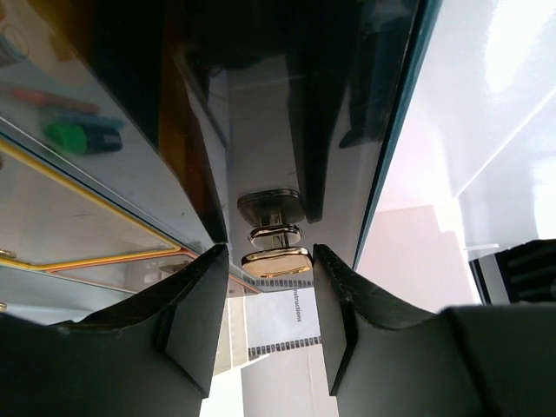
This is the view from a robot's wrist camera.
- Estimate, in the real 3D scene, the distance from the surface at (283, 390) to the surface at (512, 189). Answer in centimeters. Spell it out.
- Seventy-two centimetres
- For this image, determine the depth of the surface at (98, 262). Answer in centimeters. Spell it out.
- Fifteen centimetres
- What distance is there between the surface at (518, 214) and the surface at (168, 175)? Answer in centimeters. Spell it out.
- One hundred twenty centimetres
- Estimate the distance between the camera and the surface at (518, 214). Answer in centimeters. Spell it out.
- One hundred three centimetres
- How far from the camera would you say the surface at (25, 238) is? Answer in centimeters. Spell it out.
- Twelve centimetres
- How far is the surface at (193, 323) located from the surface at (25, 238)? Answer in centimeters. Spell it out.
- Eight centimetres
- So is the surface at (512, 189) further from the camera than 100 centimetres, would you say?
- No
